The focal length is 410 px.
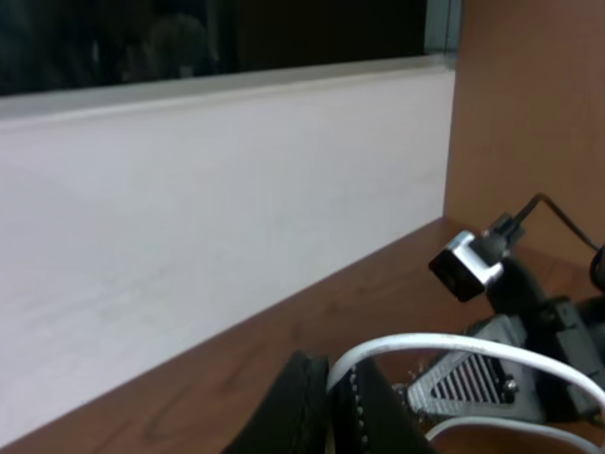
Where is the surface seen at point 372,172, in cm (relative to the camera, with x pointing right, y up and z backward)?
(13.8, 10.7, -79.5)

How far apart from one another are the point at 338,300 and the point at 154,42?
1.620ft

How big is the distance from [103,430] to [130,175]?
0.312 m

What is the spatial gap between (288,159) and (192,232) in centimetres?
18.6

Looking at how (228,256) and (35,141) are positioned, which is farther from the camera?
(228,256)

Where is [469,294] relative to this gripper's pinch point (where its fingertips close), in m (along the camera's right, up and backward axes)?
(0.116, -0.016, -0.196)

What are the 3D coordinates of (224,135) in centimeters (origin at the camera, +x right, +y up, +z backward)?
(-10.4, 12.4, -56.6)

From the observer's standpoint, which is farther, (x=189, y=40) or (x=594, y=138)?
(x=594, y=138)

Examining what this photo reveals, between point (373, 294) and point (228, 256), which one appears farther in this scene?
point (373, 294)

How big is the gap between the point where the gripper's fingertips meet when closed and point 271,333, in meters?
0.587

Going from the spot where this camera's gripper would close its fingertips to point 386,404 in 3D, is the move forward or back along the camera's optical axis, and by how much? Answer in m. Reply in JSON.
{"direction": "back", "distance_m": 0.028}

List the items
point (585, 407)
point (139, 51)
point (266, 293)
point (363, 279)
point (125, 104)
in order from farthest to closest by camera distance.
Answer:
point (363, 279) > point (266, 293) > point (139, 51) > point (125, 104) > point (585, 407)

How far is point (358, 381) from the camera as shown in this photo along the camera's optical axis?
0.250 ft

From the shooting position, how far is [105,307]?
0.531 meters

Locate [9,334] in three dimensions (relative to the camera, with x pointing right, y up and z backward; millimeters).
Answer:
(-322, -119, -472)

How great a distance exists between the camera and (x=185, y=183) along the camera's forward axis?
21.67 inches

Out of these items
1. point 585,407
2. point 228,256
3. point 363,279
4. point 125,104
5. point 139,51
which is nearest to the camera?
point 585,407

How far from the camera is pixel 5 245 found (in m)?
0.443

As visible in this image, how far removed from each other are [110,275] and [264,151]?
0.266m

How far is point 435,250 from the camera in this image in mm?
884

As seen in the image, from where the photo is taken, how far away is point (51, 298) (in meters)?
0.487

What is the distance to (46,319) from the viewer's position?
0.491 metres

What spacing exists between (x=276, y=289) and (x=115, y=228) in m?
0.300

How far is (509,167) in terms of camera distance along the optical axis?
85.1 cm

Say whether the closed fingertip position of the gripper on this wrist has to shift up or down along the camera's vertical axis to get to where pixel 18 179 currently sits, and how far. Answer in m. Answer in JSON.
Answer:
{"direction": "up", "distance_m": 0.082}

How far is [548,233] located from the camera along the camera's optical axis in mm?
830

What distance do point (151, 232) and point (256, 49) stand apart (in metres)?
0.328
